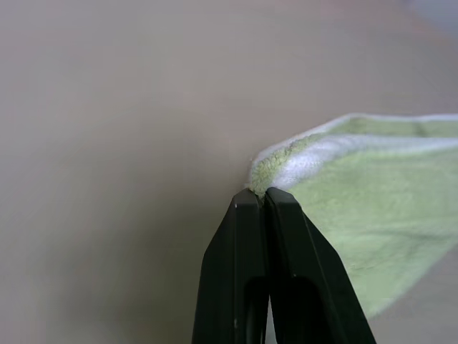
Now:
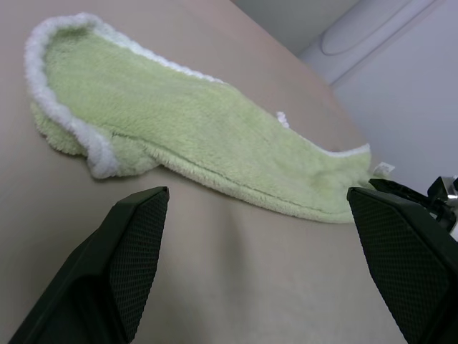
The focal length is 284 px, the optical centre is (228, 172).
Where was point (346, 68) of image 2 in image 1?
out of view
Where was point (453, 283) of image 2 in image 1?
on the gripper
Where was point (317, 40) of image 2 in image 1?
out of view
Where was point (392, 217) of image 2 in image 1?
on the gripper
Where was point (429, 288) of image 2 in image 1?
on the gripper
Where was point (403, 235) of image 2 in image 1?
on the gripper
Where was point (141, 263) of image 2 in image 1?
on the gripper
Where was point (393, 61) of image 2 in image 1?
out of view
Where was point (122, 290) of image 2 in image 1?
on the gripper
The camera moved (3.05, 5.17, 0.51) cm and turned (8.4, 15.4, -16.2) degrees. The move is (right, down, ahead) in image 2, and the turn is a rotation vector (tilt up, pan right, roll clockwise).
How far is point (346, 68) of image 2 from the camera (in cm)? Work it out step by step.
In image 1: out of view, so can't triangulate
Estimated depth ≈ 88.8 cm
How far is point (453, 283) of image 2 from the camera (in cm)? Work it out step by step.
In image 1: it moves with the camera, so can't triangulate
Estimated depth ≈ 5.6 cm
